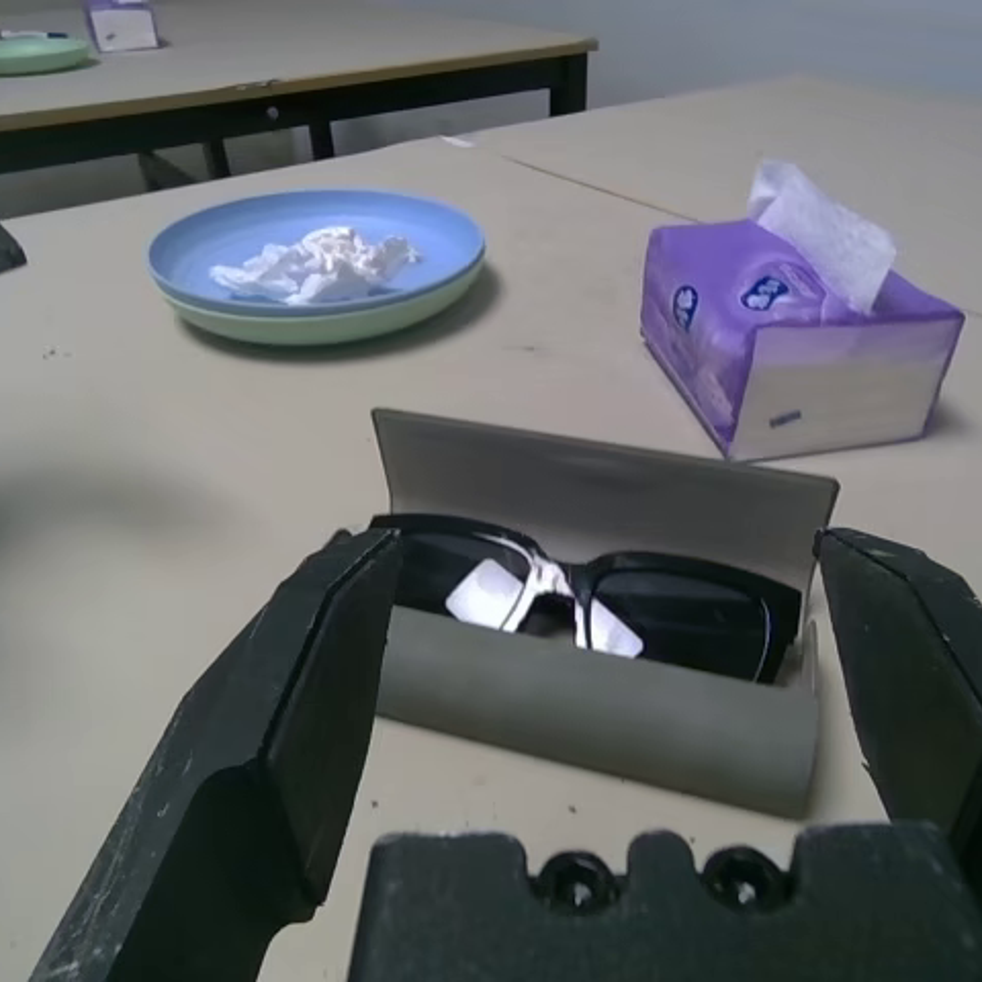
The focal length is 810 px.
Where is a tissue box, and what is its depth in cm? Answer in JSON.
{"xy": [786, 373], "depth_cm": 32.3}
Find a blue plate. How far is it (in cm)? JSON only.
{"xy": [228, 234], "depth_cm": 51.4}
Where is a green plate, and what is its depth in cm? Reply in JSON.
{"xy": [13, 56], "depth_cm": 118.5}
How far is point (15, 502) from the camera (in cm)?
31.2
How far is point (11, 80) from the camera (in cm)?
115.4
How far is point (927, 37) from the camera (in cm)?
139.8
